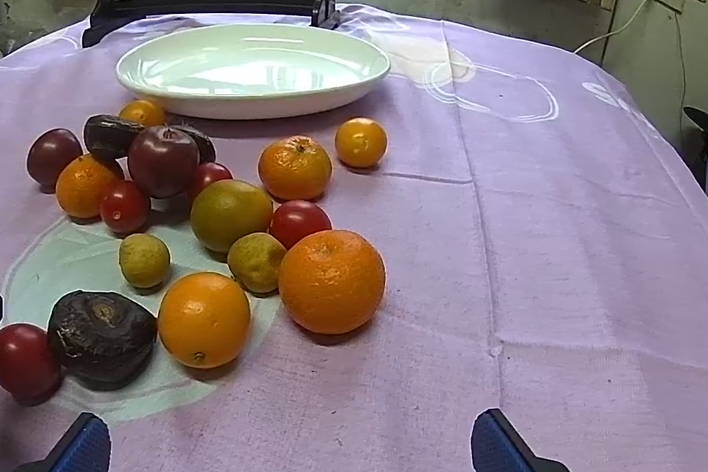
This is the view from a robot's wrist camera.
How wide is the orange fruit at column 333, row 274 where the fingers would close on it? Around 4.3cm, I'd say.
